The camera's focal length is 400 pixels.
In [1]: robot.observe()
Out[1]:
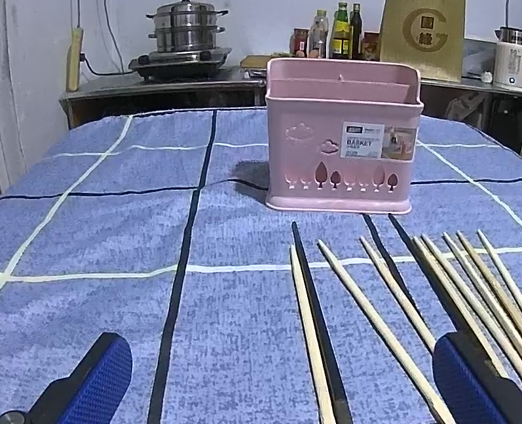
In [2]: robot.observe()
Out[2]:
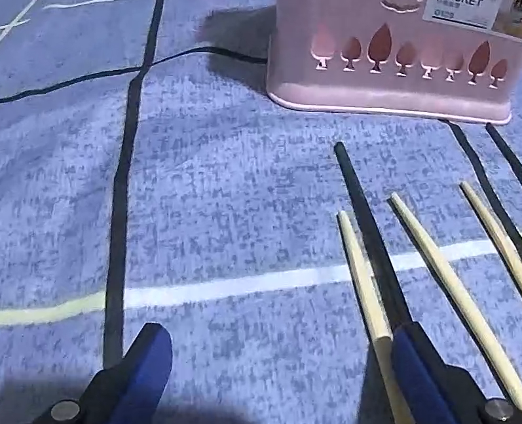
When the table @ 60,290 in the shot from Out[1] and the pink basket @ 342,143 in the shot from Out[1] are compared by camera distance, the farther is the pink basket.
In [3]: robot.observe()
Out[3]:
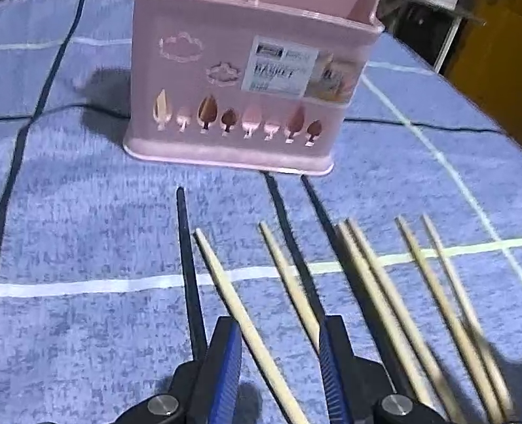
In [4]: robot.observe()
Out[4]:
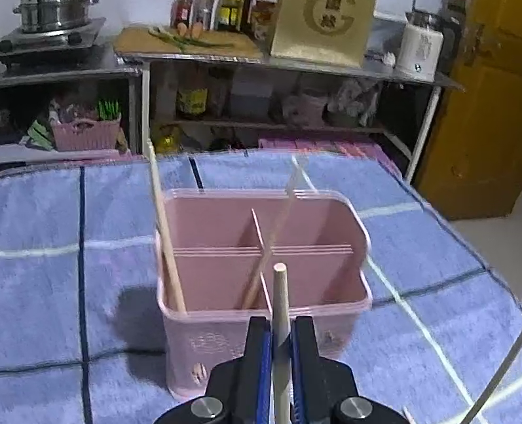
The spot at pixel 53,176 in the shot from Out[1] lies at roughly 488 mm from the camera.
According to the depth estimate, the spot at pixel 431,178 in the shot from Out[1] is 461 mm from the camera.
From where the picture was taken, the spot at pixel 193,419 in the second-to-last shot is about 76 mm away.
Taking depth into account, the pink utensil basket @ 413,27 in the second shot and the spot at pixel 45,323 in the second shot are 199 mm apart.
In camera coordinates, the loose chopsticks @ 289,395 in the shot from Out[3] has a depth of 159 mm.
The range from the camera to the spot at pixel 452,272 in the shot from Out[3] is 231 mm.
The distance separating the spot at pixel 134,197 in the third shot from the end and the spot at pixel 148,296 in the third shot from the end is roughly 45 mm.
